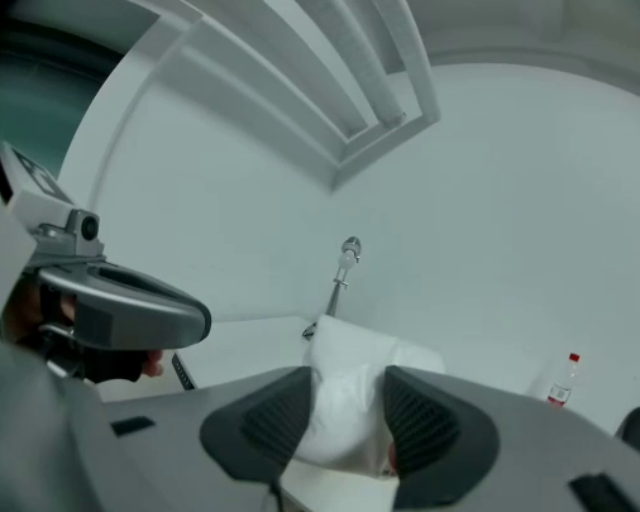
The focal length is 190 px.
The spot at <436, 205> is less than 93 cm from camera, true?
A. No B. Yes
B. Yes
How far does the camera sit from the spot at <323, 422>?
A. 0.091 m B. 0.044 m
A. 0.091 m
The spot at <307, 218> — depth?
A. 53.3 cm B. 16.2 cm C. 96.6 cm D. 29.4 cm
C. 96.6 cm
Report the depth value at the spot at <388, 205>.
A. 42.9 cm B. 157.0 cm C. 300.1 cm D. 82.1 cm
D. 82.1 cm
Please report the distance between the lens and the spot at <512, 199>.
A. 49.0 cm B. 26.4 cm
A. 49.0 cm
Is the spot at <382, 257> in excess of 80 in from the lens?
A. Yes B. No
B. No
